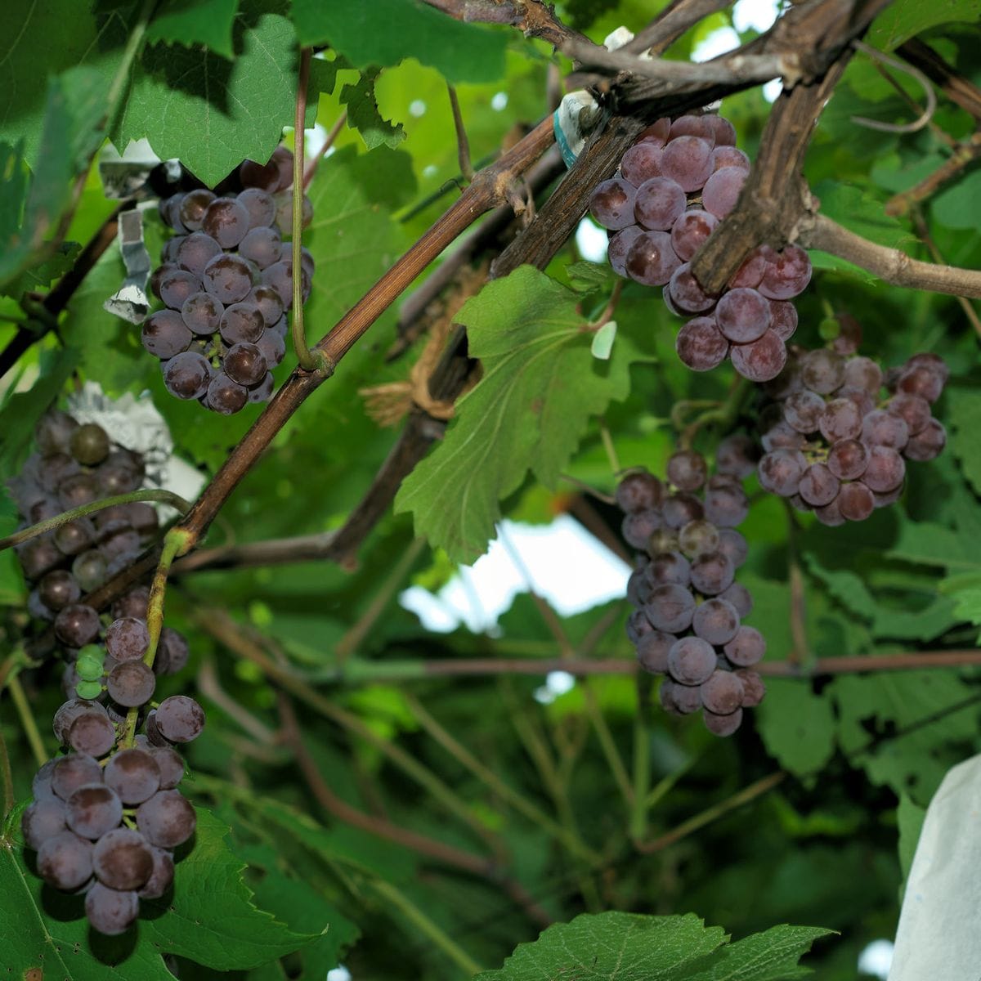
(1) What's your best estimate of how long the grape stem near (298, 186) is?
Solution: About 109 mm.
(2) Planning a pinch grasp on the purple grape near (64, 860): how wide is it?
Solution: About 17 mm.
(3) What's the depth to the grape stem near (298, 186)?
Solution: About 591 mm.
